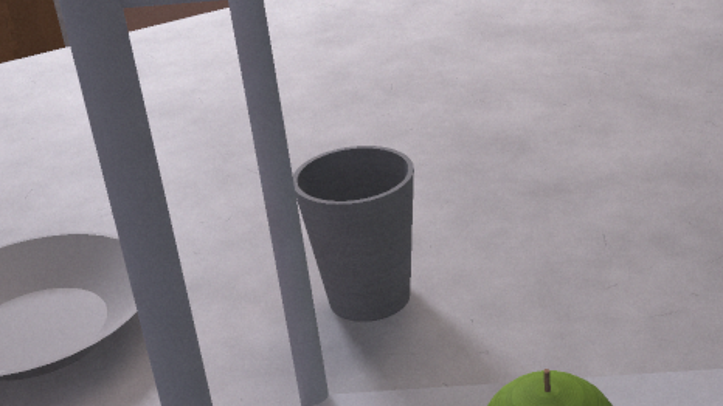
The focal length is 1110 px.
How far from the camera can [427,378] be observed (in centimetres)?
57.4

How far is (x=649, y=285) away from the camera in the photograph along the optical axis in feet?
2.033

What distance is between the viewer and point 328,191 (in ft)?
2.084

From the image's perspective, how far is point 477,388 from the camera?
1.810 ft

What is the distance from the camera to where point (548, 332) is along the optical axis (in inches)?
23.40

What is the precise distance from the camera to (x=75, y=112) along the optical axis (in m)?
0.937

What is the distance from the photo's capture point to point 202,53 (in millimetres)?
1026
